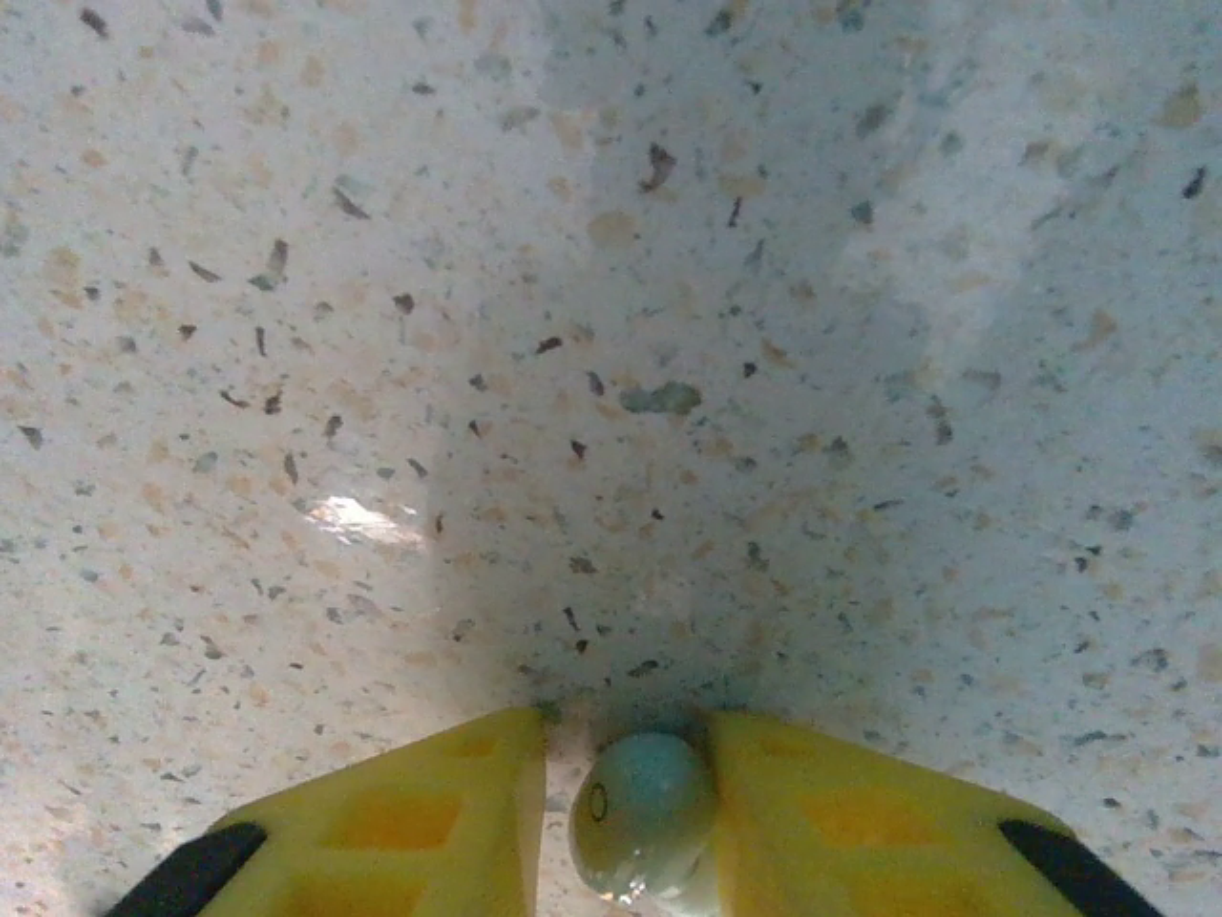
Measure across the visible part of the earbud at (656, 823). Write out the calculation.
Physical size: about 1.7 cm
Endpoints: (569, 823), (713, 823)
Apparent size = 713 - 569 = 144 px
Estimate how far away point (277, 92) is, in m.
0.06
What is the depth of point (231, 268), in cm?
7.0
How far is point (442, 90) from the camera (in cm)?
6.1
